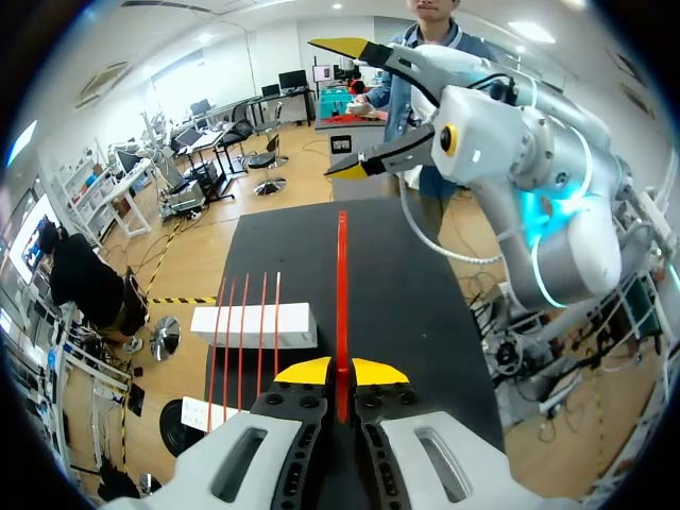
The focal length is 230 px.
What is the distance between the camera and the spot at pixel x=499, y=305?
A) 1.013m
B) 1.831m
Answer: A) 1.013m
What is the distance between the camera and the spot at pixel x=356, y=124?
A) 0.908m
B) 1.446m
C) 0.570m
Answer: B) 1.446m
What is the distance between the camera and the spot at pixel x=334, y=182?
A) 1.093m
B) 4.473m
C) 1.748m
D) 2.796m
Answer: C) 1.748m
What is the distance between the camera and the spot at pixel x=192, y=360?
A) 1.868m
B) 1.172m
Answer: B) 1.172m
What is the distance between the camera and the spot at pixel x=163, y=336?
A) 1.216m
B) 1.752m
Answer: A) 1.216m
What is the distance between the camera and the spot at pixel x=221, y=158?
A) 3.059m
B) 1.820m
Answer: A) 3.059m
